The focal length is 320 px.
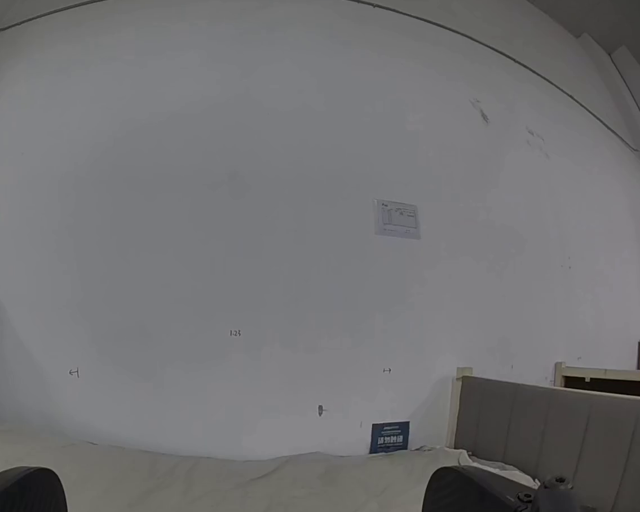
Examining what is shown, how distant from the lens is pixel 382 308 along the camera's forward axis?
4.254 feet

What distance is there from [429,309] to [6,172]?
2.120m

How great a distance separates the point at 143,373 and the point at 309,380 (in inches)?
25.13

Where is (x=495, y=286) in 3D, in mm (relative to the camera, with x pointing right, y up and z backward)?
(893, -117, -1489)

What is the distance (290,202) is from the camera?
4.292 feet

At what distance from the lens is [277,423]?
107.5cm

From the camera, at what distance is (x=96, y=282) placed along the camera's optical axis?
1.032 m

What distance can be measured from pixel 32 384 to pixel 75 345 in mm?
290

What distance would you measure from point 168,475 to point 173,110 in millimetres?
1484

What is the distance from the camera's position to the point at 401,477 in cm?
84.4

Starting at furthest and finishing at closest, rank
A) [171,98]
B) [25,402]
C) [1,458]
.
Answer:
[171,98] > [25,402] > [1,458]

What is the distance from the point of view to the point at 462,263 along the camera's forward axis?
146.1 cm

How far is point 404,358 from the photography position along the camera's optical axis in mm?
1270

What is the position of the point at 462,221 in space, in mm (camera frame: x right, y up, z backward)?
(708, 186, -1520)

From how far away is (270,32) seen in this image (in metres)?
1.551

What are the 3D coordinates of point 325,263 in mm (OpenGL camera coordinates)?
(21, -27, -1281)

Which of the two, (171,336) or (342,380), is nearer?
(171,336)

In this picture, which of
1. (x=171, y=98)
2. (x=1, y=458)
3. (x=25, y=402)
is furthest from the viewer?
(x=171, y=98)

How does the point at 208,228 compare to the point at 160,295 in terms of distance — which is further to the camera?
the point at 208,228

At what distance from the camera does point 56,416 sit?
0.839 meters

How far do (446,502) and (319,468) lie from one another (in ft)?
3.429

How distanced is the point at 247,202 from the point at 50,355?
1.034 metres

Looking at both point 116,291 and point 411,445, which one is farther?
point 411,445
